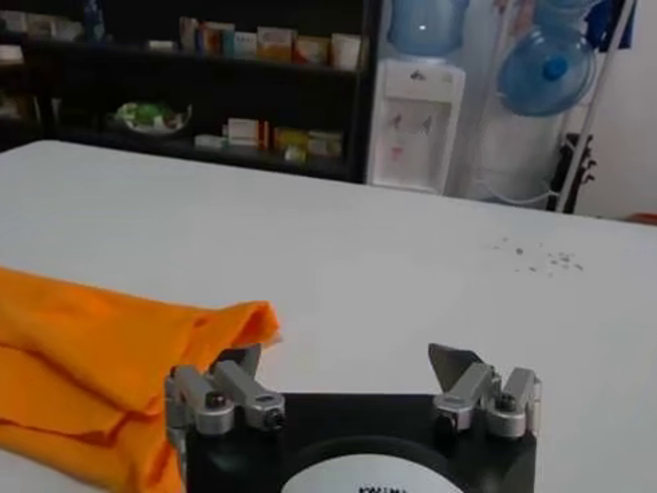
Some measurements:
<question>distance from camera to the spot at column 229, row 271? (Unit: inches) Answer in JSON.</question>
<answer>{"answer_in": 19.0}</answer>
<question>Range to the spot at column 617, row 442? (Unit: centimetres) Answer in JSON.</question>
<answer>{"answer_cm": 31.8}</answer>
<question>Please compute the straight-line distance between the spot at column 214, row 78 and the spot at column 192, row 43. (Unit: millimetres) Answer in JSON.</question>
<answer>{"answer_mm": 170}</answer>
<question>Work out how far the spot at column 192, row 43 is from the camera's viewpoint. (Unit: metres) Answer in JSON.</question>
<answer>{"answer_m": 1.929}</answer>
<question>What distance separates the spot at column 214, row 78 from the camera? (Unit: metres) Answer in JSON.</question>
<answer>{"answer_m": 2.022}</answer>
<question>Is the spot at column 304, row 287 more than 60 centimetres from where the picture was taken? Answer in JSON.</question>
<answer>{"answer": false}</answer>
